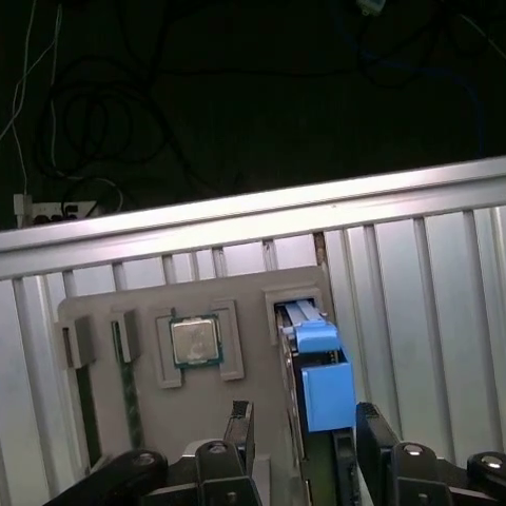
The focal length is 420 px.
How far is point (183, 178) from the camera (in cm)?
114.7
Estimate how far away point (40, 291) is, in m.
0.33
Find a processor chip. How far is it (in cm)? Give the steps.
Position in the image: (196, 345)
Edge pixels: (193, 317), (198, 365)
Size in the image = sqrt((198 - 193)^2 + (365 - 317)^2) = 48 px
True size: about 3.6 cm
Depth = focal length * true size / size in the image = 420 * 3.6 / 48 = 31.5 cm
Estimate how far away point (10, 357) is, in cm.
32.7
